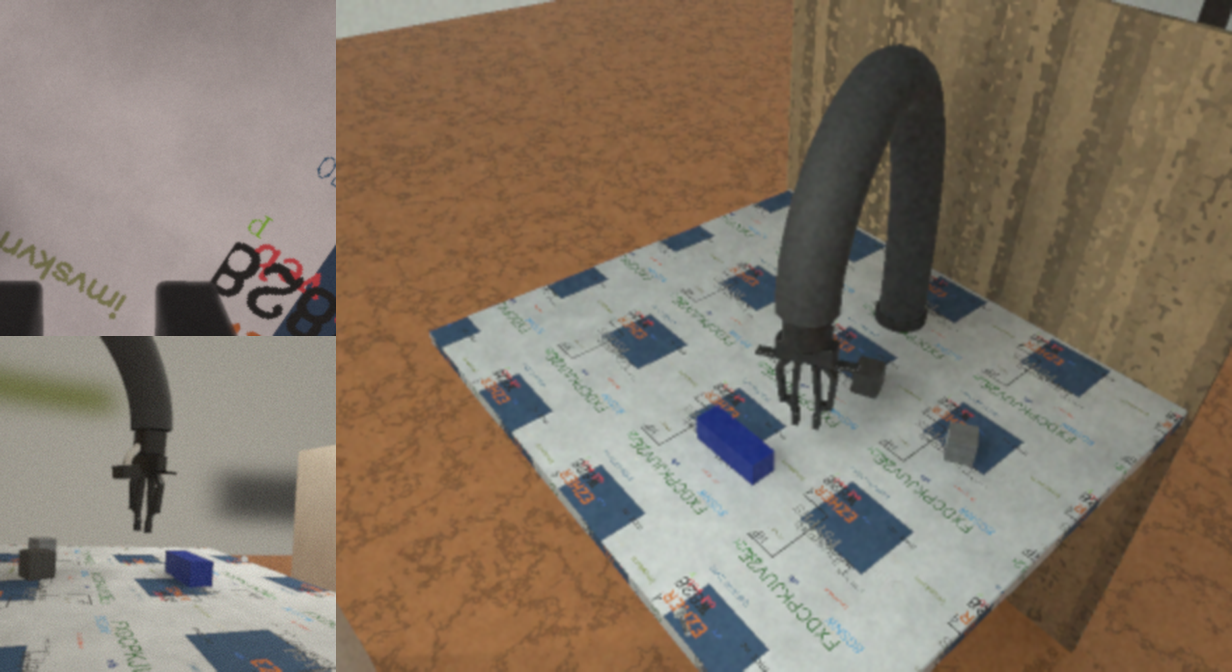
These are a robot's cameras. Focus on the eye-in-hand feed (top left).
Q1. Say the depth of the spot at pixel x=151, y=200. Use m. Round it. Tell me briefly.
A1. From the viewpoint of this photo, the spot at pixel x=151, y=200 is 0.17 m away.

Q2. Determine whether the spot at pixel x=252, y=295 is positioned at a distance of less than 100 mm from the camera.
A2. No

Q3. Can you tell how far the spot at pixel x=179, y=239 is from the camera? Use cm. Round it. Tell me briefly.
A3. The distance from the camera to the spot at pixel x=179, y=239 is 18 cm.

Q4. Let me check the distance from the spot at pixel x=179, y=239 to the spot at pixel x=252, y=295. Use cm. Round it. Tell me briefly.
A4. Straight-line distance, the spot at pixel x=179, y=239 to the spot at pixel x=252, y=295: 3 cm.

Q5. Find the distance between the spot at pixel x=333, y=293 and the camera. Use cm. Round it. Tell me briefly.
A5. The spot at pixel x=333, y=293 lies at roughly 19 cm from the camera.

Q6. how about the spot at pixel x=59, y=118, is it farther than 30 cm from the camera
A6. No

